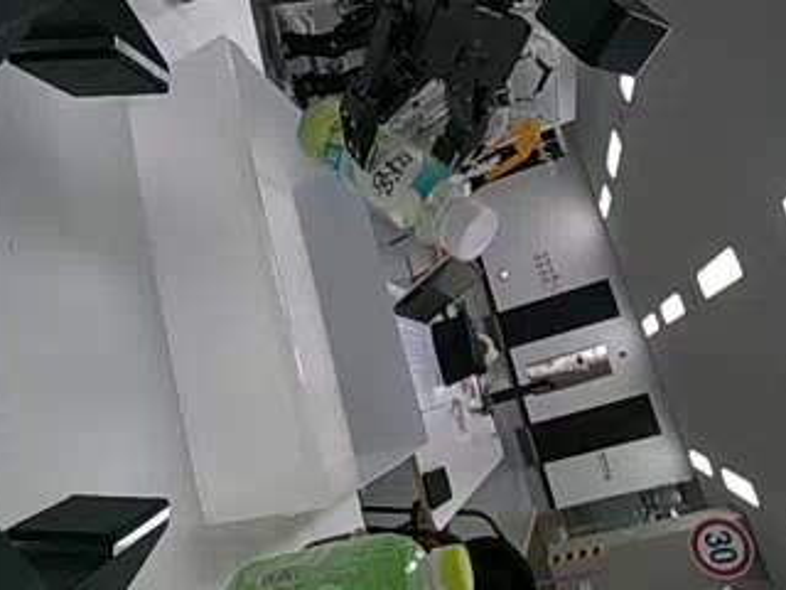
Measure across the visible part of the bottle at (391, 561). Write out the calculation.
Physical size ~ 14.4 cm
Edge pixels: (256, 561), (467, 561)
Apparent size = 467 - 256 = 211 px
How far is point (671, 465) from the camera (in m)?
8.79
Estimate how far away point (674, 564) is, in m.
7.02
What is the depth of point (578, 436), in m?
8.97
